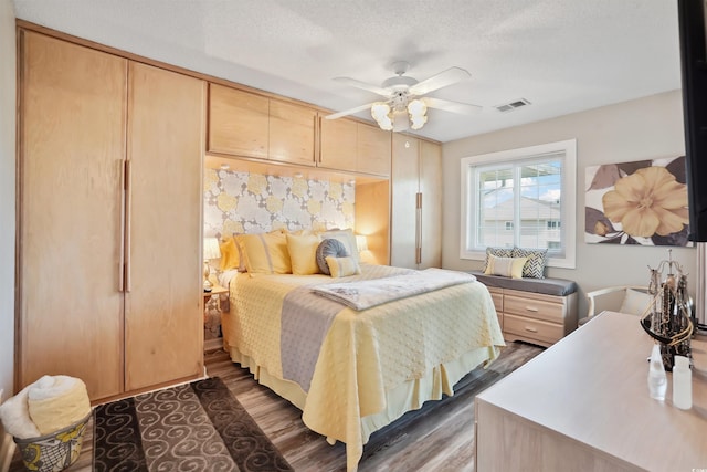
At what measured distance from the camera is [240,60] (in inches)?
96.0

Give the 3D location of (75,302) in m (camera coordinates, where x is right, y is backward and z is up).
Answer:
(-1.83, -2.16, -0.44)

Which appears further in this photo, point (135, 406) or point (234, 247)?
point (234, 247)

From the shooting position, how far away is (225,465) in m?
1.69

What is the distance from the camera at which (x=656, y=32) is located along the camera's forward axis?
2.04 meters

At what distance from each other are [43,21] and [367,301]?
259 cm

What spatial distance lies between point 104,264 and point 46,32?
4.91ft

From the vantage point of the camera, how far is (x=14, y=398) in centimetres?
166

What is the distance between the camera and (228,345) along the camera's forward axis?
308cm

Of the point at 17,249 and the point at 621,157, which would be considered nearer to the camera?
the point at 17,249

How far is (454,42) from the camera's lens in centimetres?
217

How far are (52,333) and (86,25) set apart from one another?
1.94 metres

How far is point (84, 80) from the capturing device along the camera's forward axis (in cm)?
219

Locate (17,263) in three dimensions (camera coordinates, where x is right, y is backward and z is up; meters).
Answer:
(-2.02, -1.97, -0.17)

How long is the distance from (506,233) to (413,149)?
5.32 ft

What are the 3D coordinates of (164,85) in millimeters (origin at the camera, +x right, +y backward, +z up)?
(-1431, -2480, 1135)

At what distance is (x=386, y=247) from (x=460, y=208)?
1.33m

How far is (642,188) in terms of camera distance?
121 inches

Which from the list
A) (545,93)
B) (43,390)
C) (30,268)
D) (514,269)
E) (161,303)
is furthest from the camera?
(514,269)

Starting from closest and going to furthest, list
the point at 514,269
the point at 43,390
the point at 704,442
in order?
the point at 704,442
the point at 43,390
the point at 514,269

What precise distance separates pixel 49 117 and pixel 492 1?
2.74 m

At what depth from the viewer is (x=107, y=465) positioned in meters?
1.69

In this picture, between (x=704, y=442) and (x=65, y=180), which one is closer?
(x=704, y=442)
